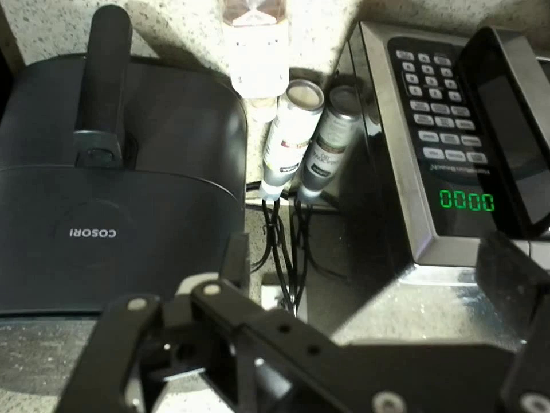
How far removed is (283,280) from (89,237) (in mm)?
344

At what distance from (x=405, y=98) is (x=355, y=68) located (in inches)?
3.00

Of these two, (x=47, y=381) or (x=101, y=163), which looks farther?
(x=47, y=381)

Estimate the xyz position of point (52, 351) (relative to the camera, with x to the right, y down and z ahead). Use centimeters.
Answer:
(-19.1, 12.4, 36.7)

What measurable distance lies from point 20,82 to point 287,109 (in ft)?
0.912

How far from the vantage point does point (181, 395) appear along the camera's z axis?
55.6cm

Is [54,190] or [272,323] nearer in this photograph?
[272,323]

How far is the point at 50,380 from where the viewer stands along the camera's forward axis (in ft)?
1.455

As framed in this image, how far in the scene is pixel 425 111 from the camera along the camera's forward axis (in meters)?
0.345

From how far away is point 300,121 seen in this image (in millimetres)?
482

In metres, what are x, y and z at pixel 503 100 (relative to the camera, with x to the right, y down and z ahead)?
(0.185, -0.085, 0.334)

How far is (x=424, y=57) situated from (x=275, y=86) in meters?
0.146

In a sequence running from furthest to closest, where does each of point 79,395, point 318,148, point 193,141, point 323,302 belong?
point 318,148, point 323,302, point 193,141, point 79,395

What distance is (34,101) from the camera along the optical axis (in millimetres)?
411

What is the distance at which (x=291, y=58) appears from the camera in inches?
18.59

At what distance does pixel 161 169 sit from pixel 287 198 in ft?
1.028

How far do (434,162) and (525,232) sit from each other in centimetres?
8.0

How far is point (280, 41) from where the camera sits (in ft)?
1.262

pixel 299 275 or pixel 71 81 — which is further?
pixel 299 275

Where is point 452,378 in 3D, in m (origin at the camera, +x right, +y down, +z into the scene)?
(0.036, 0.035, 0.085)

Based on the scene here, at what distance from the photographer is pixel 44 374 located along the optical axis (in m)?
0.422

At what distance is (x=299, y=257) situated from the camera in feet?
2.067

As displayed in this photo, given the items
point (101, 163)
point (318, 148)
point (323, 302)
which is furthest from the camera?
point (318, 148)
